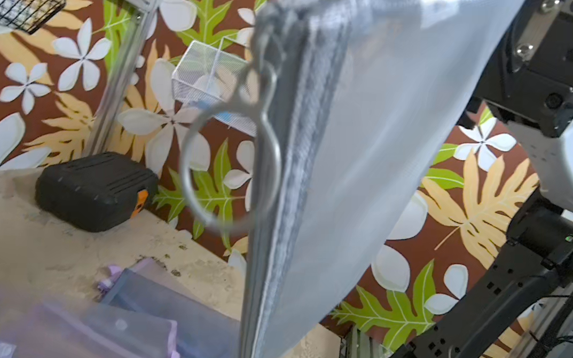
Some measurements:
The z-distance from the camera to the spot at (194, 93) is 685 mm.
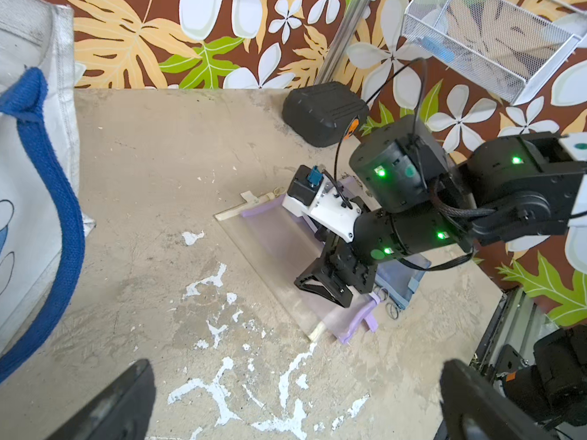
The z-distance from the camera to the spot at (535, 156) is 227 mm.
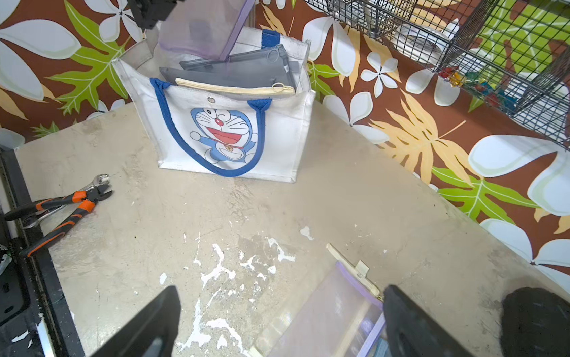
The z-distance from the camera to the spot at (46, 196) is 445 mm.
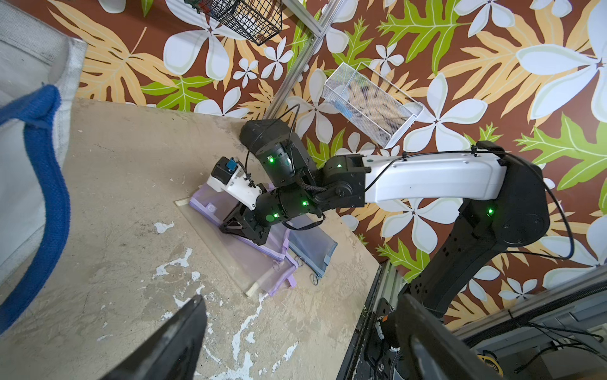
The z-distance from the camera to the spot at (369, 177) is 303 mm.
